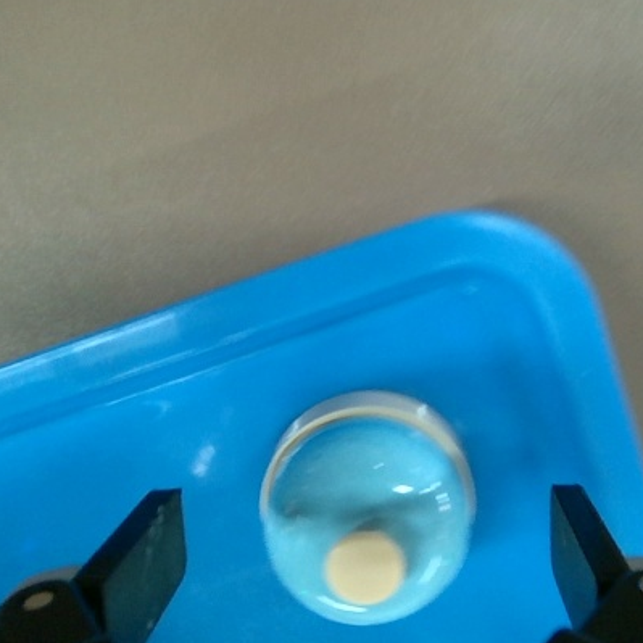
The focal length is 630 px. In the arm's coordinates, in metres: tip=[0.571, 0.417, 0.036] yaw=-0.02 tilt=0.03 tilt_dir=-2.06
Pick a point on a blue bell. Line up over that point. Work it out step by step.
Blue bell: pixel (368, 489)
Where the gripper would land: (367, 498)
Offset right in the picture ≈ 0.001 m
Offset up in the picture ≈ 0.003 m
Picture right, in the arm's axes = (cos(yaw), sin(yaw)) = (cos(-0.02), sin(-0.02)) = (1.000, -0.020)
Picture up, in the arm's axes = (-sin(yaw), cos(yaw)) = (0.020, 1.000)
Move = offset right · picture right + offset up · picture up = 0.001 · (1.000, -0.020) + 0.003 · (0.020, 1.000) = (0.001, 0.003) m
Goal = tip + move = (0.571, 0.417) + (0.001, 0.003) = (0.572, 0.420) m
Distance to move = √(0.001² + 0.003²) = 0.003 m
Lined up before moving (within 0.02 m)? 0.003 < 0.02, so yes
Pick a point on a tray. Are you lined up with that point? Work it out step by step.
Tray: pixel (84, 414)
Where the gripper would land: (367, 498)
Offset right in the picture ≈ -0.090 m
Offset up in the picture ≈ 0.012 m
Picture right, in the arm's axes = (cos(yaw), sin(yaw)) = (cos(-0.02), sin(-0.02)) = (1.000, -0.020)
Picture up, in the arm's axes = (-sin(yaw), cos(yaw)) = (0.020, 1.000)
Move = offset right · picture right + offset up · picture up = -0.090 · (1.000, -0.020) + 0.012 · (0.020, 1.000) = (-0.090, 0.014) m
Goal = tip + move = (0.571, 0.417) + (-0.090, 0.014) = (0.481, 0.431) m
Distance to move = √((-0.090)² + 0.014²) = 0.091 m
Lined up (within 0.02 m)? 0.091 ≥ 0.02, so no
